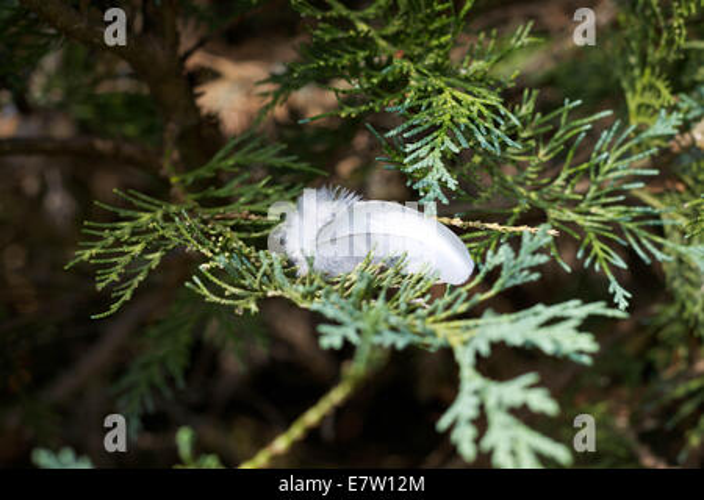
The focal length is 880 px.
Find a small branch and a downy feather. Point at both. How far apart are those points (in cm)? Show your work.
Small branch: at (313, 414), depth ≈ 23.5 cm
Downy feather: at (373, 233), depth ≈ 23.4 cm
Gap in the image plane ≈ 5.1 cm
Depth gap = 23.5 - 23.4 = 0.1 cm
Distance = √(gap in the image plane² + depth gap²) = √(5.1² + 0.1²) = 5.1 cm
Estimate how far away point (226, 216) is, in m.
0.267
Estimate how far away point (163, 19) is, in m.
0.286
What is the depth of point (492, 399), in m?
0.183
